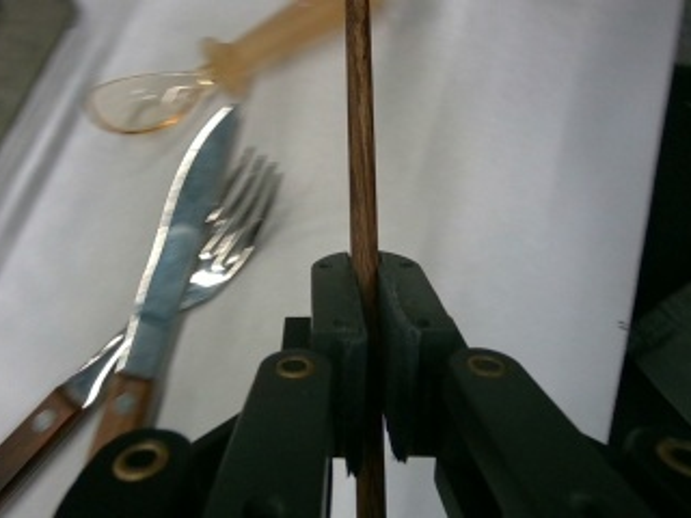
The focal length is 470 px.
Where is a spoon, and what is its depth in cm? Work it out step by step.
Pixel: (141, 102)
Endpoints: (208, 40), (232, 93)
Size in pixels = sqrt((232 - 208)**2 + (93 - 40)**2) = 58 px
Physical size ~ 2.3 cm
Depth = focal length * physical size / size in pixels = 470 * 2.3 / 58 = 18.6 cm
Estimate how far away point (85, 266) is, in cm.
17.6
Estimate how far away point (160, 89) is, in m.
0.195
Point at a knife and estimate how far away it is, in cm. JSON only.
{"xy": [130, 400], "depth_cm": 15.3}
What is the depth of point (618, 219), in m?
0.169
